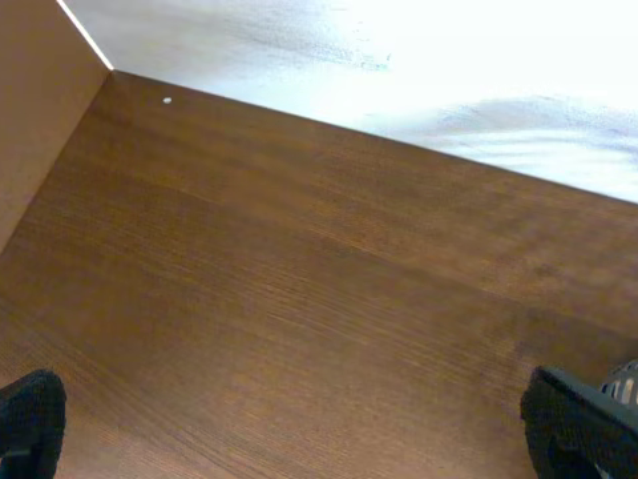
[request] Using depth, how far is the surface at x=140, y=330 from the surface at x=560, y=399? (Unit: centimetres) Return JSON.
[reply] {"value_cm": 49.1}
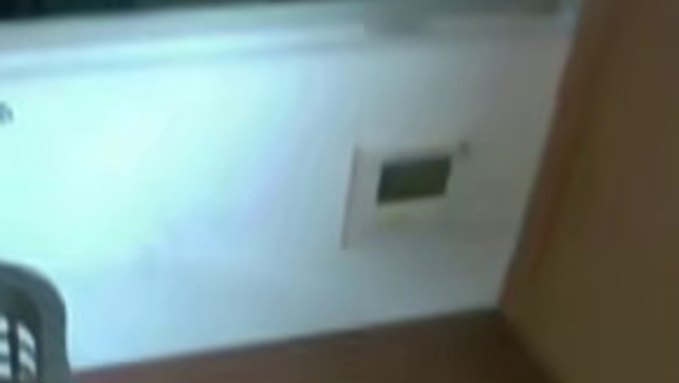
[request] Using depth, how far is the surface at x=260, y=89 from the white wall seen at x=166, y=202? (Unit: centimetres) Return JSON.
[reply] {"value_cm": 14.7}
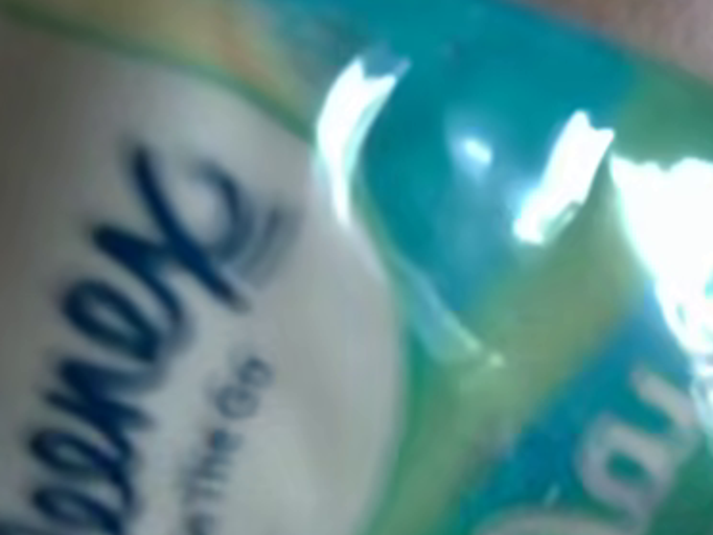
[request] Using depth, how far is the surface at x=710, y=56 from the surface at x=583, y=0? (Unit: centimetres) Return JSON.
[reply] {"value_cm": 2.1}
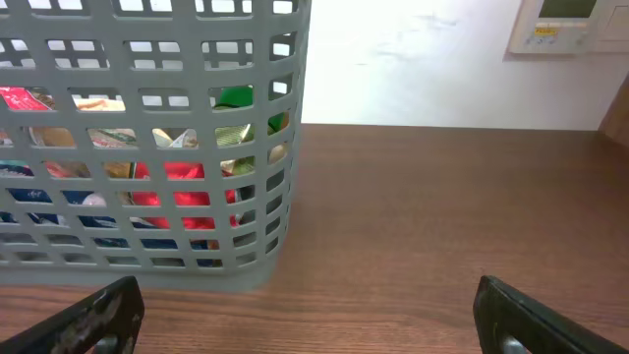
[request] Using depth, how far is the surface at x=341, y=37 from the surface at x=21, y=157? (Unit: centimetres) Return JSON.
[reply] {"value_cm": 47.3}
